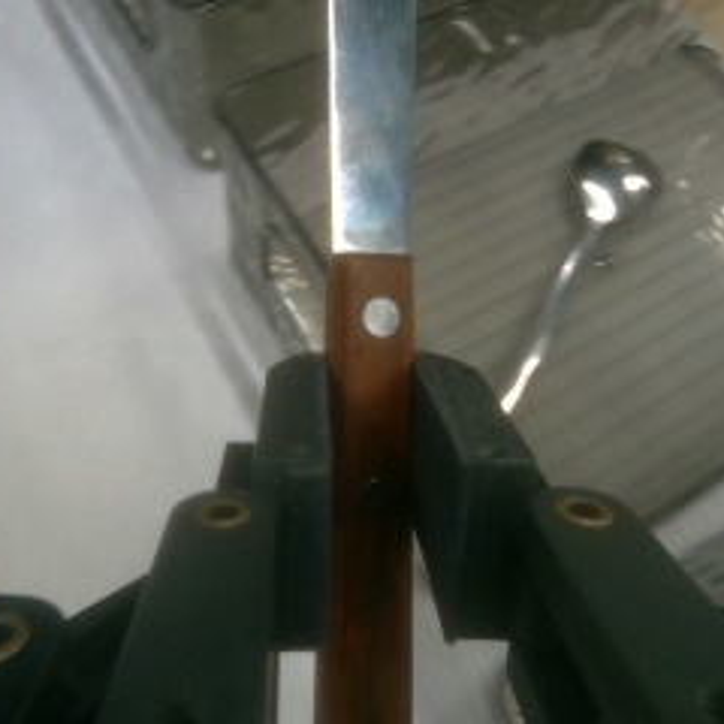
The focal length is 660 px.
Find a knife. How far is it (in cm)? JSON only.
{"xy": [366, 656], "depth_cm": 8.6}
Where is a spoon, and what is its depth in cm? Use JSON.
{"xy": [613, 173], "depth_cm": 27.7}
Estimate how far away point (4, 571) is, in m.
0.200
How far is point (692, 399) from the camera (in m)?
0.240
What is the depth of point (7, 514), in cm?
20.7
